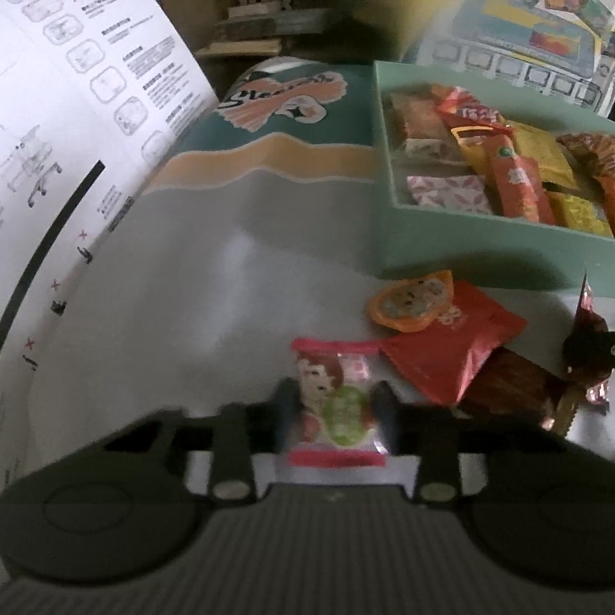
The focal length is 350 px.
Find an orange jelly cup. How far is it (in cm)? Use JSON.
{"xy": [408, 301], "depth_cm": 18.7}
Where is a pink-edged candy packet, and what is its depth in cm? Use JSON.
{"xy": [335, 402], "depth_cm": 14.5}
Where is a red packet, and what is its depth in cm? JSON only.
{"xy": [449, 350], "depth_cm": 16.6}
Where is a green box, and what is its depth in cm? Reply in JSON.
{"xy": [496, 246], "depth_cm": 18.0}
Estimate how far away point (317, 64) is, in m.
0.424
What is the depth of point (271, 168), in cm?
26.6
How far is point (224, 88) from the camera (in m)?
0.420
